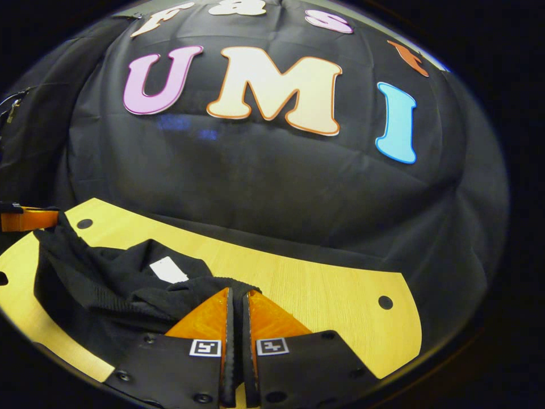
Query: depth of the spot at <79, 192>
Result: Somewhere near 48.5 centimeters.
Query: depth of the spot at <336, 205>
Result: Somewhere near 52.0 centimeters.
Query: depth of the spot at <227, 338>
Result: Somewhere near 6.5 centimeters.
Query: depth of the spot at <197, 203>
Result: Somewhere near 52.5 centimeters.
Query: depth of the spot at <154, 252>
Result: Somewhere near 31.9 centimeters.
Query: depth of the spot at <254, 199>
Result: Somewhere near 51.8 centimeters.
